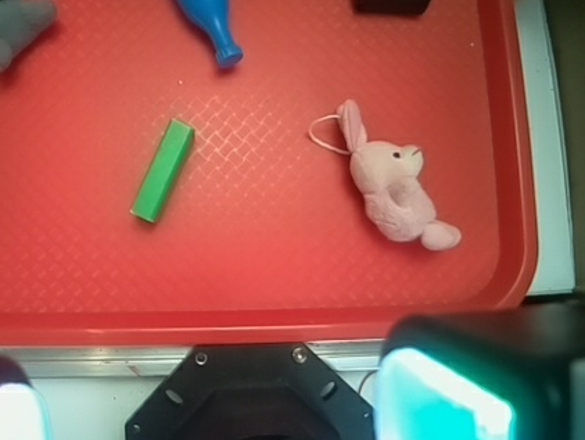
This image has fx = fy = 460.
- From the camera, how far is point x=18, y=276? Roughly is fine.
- 25 cm
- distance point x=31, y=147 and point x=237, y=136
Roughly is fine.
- 13 cm
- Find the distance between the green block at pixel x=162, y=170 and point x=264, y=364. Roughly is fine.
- 13 cm
